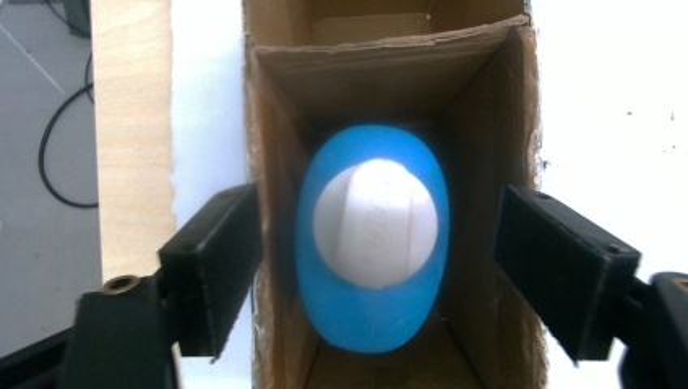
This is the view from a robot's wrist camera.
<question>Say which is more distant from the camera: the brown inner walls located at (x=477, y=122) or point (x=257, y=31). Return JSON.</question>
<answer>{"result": "brown inner walls located at (x=477, y=122)"}</answer>
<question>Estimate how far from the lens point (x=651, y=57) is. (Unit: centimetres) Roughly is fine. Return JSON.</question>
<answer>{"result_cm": 27}</answer>
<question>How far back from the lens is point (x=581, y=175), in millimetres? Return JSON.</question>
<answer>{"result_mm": 271}</answer>
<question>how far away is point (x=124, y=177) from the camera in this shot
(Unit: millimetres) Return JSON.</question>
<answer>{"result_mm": 299}</answer>
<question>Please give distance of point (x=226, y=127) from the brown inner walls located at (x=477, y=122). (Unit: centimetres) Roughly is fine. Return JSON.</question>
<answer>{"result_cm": 20}</answer>
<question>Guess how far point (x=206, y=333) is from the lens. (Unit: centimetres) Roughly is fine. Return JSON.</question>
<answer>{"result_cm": 7}</answer>
